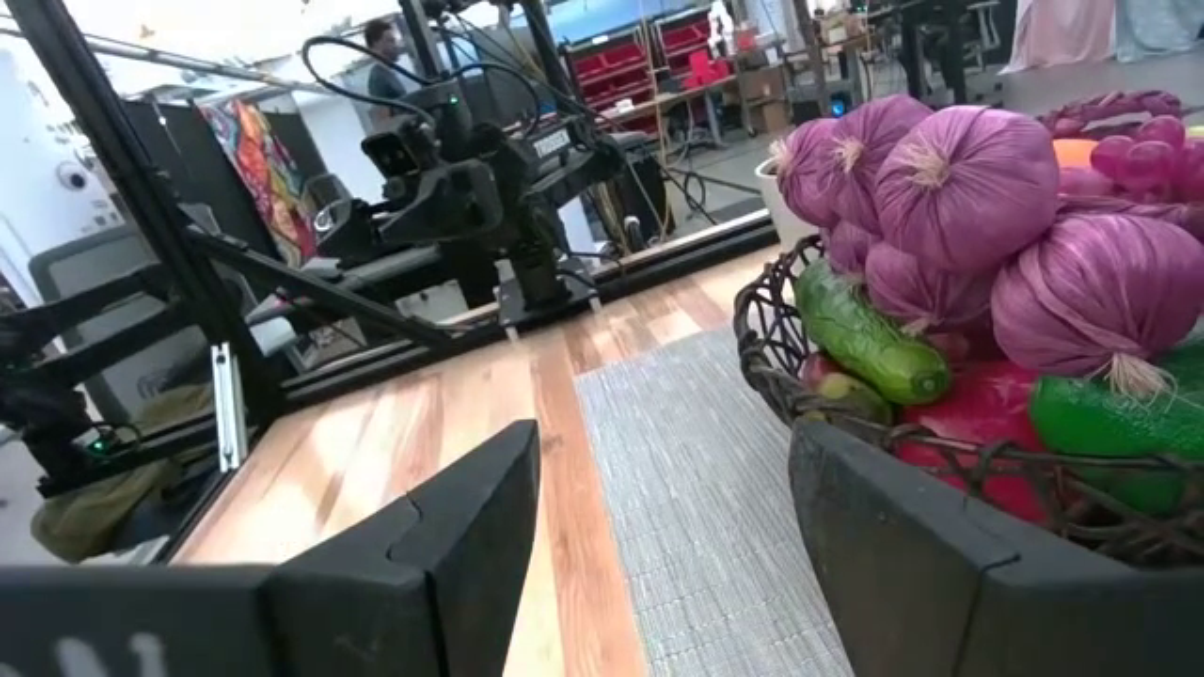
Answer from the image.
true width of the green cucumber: 2.8 centimeters.
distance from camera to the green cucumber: 26.5 centimeters.
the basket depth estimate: 21.7 centimeters.
